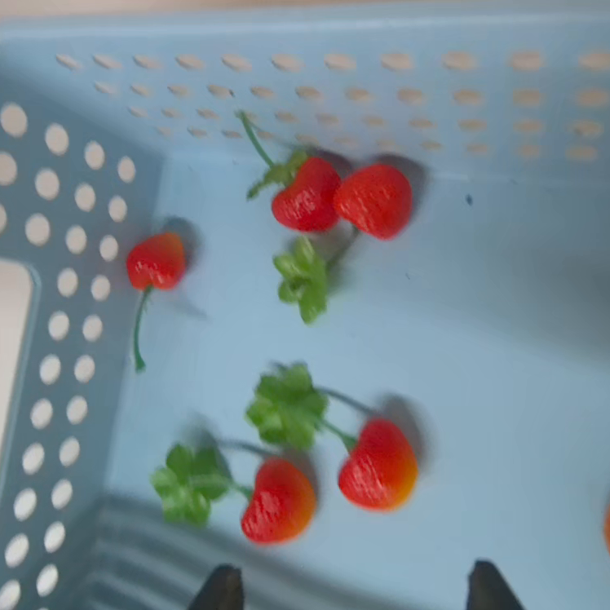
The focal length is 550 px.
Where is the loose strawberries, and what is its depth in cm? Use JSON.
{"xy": [377, 467], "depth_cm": 17.7}
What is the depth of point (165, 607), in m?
0.210
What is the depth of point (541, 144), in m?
0.164
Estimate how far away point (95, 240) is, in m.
0.207
